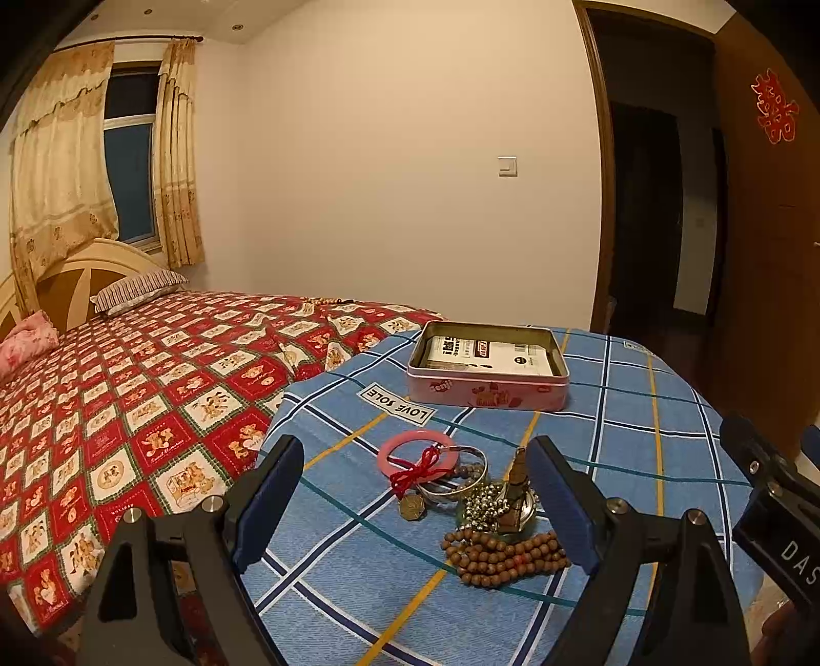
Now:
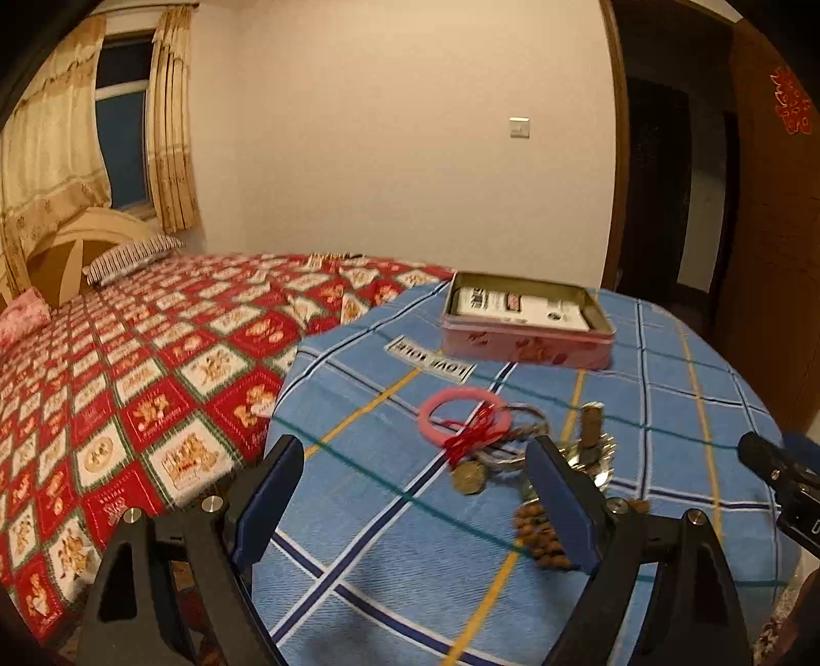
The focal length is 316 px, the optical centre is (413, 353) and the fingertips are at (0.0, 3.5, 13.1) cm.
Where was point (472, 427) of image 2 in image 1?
[416, 465]
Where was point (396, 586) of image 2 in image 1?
[341, 586]
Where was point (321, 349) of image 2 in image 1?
[303, 394]
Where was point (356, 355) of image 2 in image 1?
[333, 400]
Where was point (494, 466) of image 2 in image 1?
[433, 498]
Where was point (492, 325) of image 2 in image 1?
[452, 373]
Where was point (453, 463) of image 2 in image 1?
[400, 495]
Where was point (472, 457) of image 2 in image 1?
[417, 490]
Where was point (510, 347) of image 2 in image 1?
[468, 393]
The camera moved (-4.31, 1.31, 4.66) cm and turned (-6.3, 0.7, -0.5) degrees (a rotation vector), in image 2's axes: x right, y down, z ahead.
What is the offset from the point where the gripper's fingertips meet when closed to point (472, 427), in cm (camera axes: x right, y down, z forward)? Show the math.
Same point in image 1: (416, 465)
Lens distortion: small
Corrected for the turn = (416, 465) rotated by (6.3, -0.7, 0.5) degrees = (411, 427)
Shift in x = 411 - 472 = -61 px
Pixels from centre = 411 - 413 = -2 px
Depth = (focal length × move right - pixels from centre × move ahead) / shift = (316 × (-4.31) - (-2) × 4.66) / (-61) = (-1361.96 - (-9.32)) / (-61) = -1352.64 / (-61) = 22.2 cm
Right of the camera ≈ 4.3 cm
Down from the camera ≈ 5.4 cm
Offset = (right, down, depth) - fingertips = (4.3, 5.4, 22.2) - (0.0, 3.5, 13.1) = (4.3, 1.9, 9.1) cm
Between the fingers? no
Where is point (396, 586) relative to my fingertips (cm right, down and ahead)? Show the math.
Same point in image 1: (341, 586)
Lens distortion: too large to triangulate
Depth by eye ≈ 13.6 cm
Right of the camera ≈ -0.9 cm
Down from the camera ≈ 12.6 cm
Offset = (right, down, depth) - fingertips = (-0.9, 12.6, 13.6) - (0.0, 3.5, 13.1) = (-0.9, 9.1, 0.5) cm
Between the fingers? no
